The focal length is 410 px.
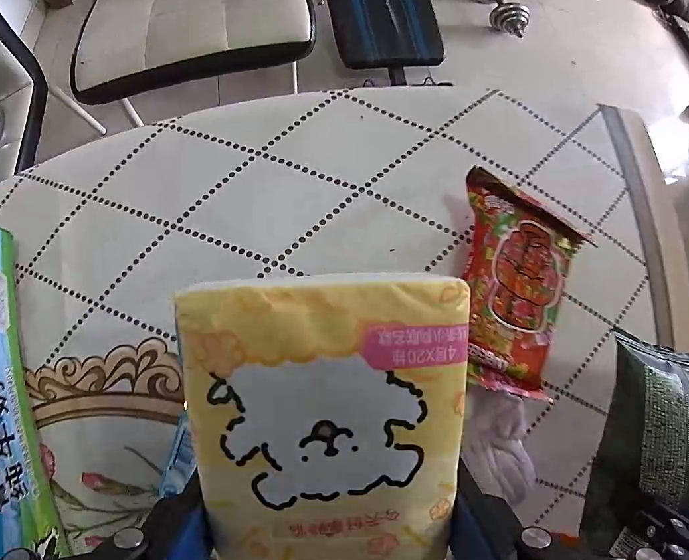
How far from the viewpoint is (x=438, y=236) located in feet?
0.734

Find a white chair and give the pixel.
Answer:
(193, 10)

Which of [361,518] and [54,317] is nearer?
[361,518]

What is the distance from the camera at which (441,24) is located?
3.594 feet

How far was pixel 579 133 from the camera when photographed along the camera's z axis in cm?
24.9

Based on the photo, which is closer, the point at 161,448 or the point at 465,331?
the point at 465,331

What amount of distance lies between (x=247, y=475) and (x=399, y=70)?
44.63 inches

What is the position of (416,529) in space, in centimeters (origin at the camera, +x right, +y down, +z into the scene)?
(1.7, 5.6, 7.9)

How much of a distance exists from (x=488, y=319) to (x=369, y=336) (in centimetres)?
13.0

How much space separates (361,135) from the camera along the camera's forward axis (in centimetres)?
22.8

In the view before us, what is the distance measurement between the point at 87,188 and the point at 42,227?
3.9 cm

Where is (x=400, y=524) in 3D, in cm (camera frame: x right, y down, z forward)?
(1.3, 5.4, 7.8)

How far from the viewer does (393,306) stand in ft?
0.253

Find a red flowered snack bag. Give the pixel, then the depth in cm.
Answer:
[518, 290], 19.7 cm

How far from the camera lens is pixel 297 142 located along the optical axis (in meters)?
0.224

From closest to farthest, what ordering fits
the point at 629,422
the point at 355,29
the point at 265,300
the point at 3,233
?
the point at 265,300 < the point at 629,422 < the point at 3,233 < the point at 355,29

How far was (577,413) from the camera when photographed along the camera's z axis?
218mm

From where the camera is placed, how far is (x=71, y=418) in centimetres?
18.7

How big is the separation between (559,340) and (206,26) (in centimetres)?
67.7

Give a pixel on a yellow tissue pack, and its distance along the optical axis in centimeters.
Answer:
(323, 429), 7.6 centimeters

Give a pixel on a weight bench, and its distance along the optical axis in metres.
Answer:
(386, 10), 0.941 metres
